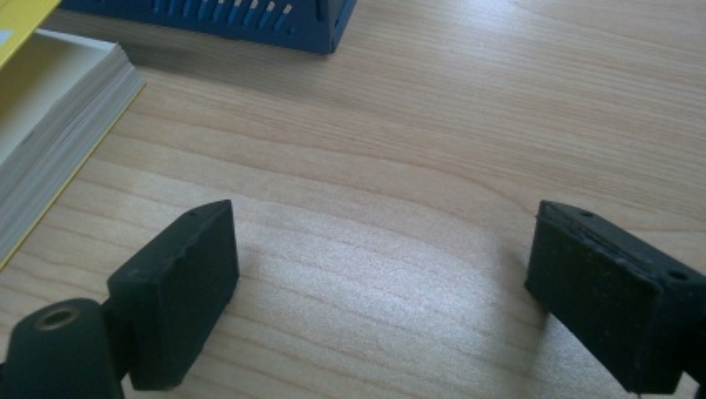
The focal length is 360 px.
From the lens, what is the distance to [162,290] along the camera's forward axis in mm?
59

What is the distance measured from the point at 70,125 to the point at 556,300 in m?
0.146

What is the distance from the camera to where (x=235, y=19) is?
0.139m

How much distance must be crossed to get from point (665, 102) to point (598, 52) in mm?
31

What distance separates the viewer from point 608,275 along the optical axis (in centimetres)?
6.5

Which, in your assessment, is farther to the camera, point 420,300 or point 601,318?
point 420,300

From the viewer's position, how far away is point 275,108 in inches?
5.15

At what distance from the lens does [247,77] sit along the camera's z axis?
13.8 centimetres

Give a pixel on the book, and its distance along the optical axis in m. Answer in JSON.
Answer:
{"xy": [59, 125], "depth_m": 0.110}

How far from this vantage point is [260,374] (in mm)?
91

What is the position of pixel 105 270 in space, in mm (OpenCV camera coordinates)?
(-71, 21, 104)

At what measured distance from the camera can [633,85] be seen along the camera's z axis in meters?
0.136

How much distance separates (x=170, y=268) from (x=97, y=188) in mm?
77

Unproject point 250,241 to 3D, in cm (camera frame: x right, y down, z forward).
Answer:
(-3.0, 1.3, 10.8)

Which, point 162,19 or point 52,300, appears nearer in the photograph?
point 52,300

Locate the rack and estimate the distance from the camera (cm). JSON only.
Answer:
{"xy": [248, 20], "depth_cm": 13.8}

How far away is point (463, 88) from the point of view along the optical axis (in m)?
0.135

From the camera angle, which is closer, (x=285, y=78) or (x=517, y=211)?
(x=517, y=211)
